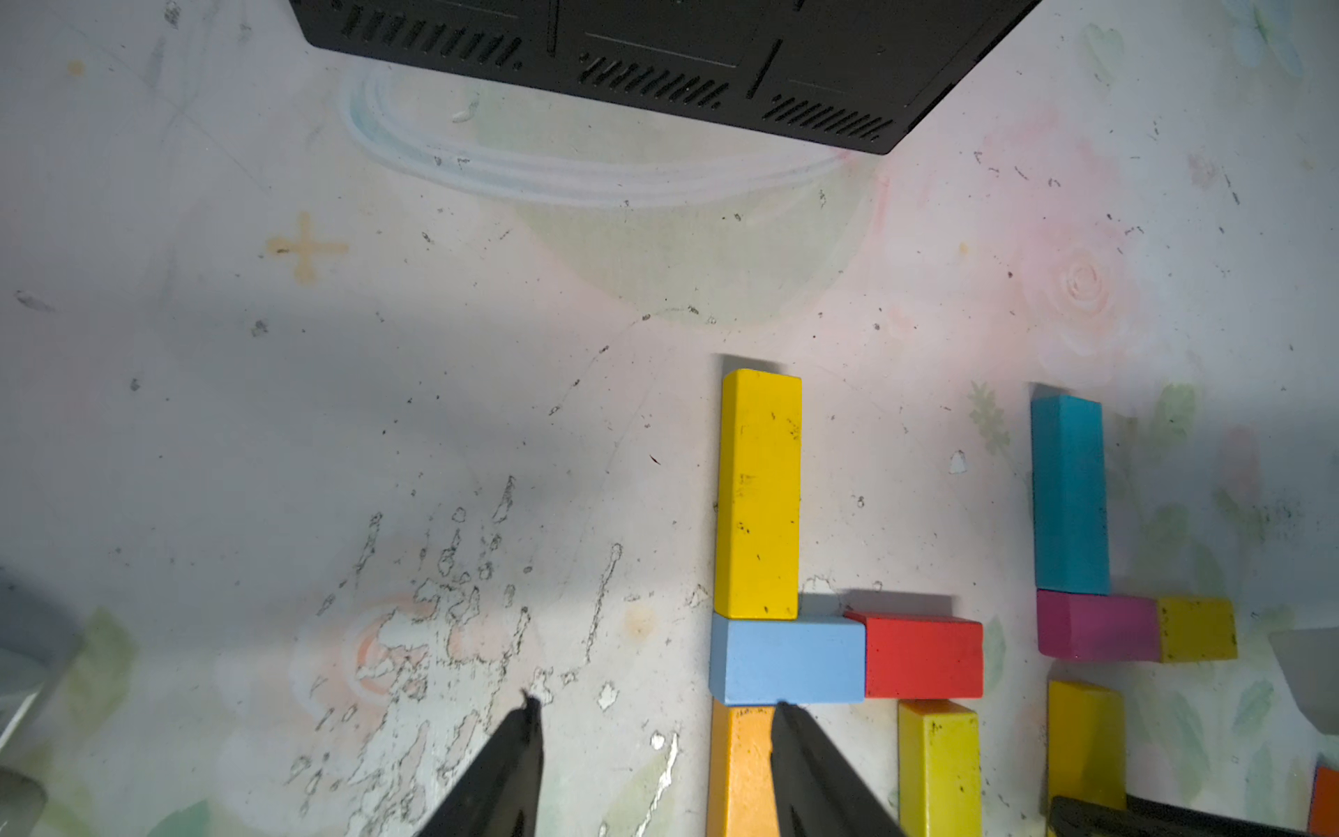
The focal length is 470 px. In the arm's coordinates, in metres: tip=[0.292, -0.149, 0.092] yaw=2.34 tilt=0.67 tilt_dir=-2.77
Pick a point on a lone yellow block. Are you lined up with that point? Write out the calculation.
Lone yellow block: pixel (1085, 739)
Going straight down, the gripper lands at: (593, 615)
Gap right in the picture ≈ 0.220 m
Gap up in the picture ≈ -0.061 m
Picture right, in the arm's axes = (cos(yaw), sin(yaw)) = (cos(2.34), sin(2.34)) = (-0.696, 0.718)
Picture up, in the arm's axes = (-sin(yaw), cos(yaw)) = (-0.718, -0.696)
Move = gap right · picture right + gap up · picture up = 0.220 · (-0.696, 0.718) + (-0.061) · (-0.718, -0.696) = (-0.109, 0.200) m
Goal = tip + move = (0.292, -0.149) + (-0.109, 0.200) = (0.183, 0.051) m
Length of the move = √((-0.109)² + 0.200²) = 0.228 m
Lined up (within 0.02 m)? 0.228 ≥ 0.02, so no
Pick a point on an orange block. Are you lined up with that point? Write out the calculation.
Orange block: pixel (734, 774)
Going straight down, the gripper lands at: (593, 615)
Gap right in the picture ≈ 0.050 m
Gap up in the picture ≈ -0.052 m
Picture right, in the arm's axes = (cos(yaw), sin(yaw)) = (cos(2.34), sin(2.34)) = (-0.696, 0.718)
Picture up, in the arm's axes = (-sin(yaw), cos(yaw)) = (-0.718, -0.696)
Move = gap right · picture right + gap up · picture up = 0.050 · (-0.696, 0.718) + (-0.052) · (-0.718, -0.696) = (0.003, 0.072) m
Goal = tip + move = (0.292, -0.149) + (0.003, 0.072) = (0.295, -0.077) m
Length of the move = √(0.003² + 0.072²) = 0.072 m
Lined up (within 0.02 m)? 0.072 ≥ 0.02, so no
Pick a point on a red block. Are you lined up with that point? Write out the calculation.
Red block: pixel (923, 658)
Going straight down, the gripper lands at: (593, 615)
Gap right in the picture ≈ 0.135 m
Gap up in the picture ≈ -0.022 m
Picture right, in the arm's axes = (cos(yaw), sin(yaw)) = (cos(2.34), sin(2.34)) = (-0.696, 0.718)
Picture up, in the arm's axes = (-sin(yaw), cos(yaw)) = (-0.718, -0.696)
Move = gap right · picture right + gap up · picture up = 0.135 · (-0.696, 0.718) + (-0.022) · (-0.718, -0.696) = (-0.078, 0.112) m
Goal = tip + move = (0.292, -0.149) + (-0.078, 0.112) = (0.214, -0.037) m
Length of the move = √((-0.078)² + 0.112²) = 0.136 m
Lined up (within 0.02 m)? 0.136 ≥ 0.02, so no
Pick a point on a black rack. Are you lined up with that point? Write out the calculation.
Black rack: pixel (653, 65)
Going straight down, the gripper lands at: (593, 615)
Gap right in the picture ≈ 0.017 m
Gap up in the picture ≈ 0.194 m
Picture right, in the arm's axes = (cos(yaw), sin(yaw)) = (cos(2.34), sin(2.34)) = (-0.696, 0.718)
Picture up, in the arm's axes = (-sin(yaw), cos(yaw)) = (-0.718, -0.696)
Move = gap right · picture right + gap up · picture up = 0.017 · (-0.696, 0.718) + 0.194 · (-0.718, -0.696) = (-0.151, -0.123) m
Goal = tip + move = (0.292, -0.149) + (-0.151, -0.123) = (0.141, -0.272) m
Length of the move = √((-0.151)² + (-0.123)²) = 0.195 m
Lined up (within 0.02 m)? 0.195 ≥ 0.02, so no
